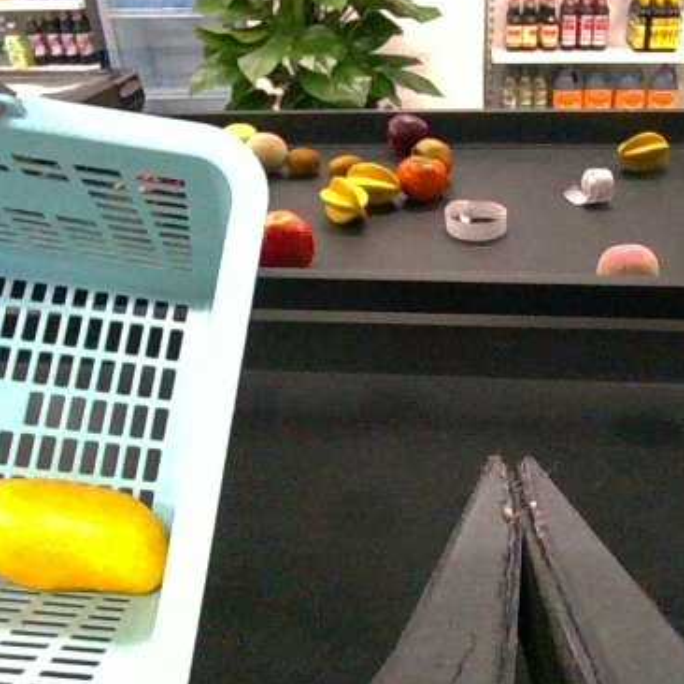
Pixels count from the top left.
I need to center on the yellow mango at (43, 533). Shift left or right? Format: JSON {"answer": "left"}
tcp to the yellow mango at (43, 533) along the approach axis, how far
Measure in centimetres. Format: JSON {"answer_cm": 23.8}
